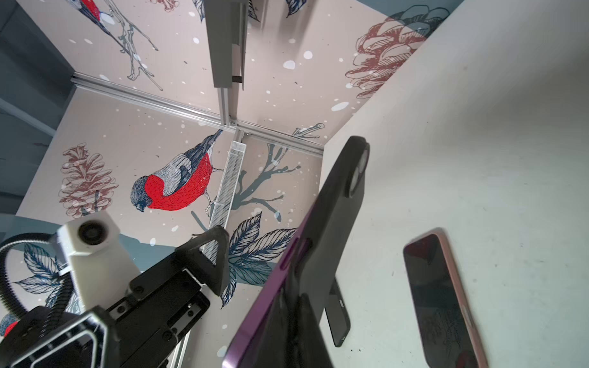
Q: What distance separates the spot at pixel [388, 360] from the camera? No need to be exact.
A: about 35 cm
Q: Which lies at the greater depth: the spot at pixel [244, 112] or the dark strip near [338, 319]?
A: the spot at pixel [244, 112]
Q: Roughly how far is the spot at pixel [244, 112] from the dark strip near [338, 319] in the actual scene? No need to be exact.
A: about 69 cm
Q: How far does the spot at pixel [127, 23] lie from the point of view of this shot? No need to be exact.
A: about 54 cm
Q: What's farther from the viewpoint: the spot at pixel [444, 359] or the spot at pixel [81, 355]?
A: the spot at pixel [444, 359]
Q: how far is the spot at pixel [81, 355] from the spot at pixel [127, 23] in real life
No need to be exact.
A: about 70 cm
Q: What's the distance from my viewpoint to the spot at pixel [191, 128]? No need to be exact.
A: about 84 cm
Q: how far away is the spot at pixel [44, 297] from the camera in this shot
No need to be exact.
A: about 63 cm
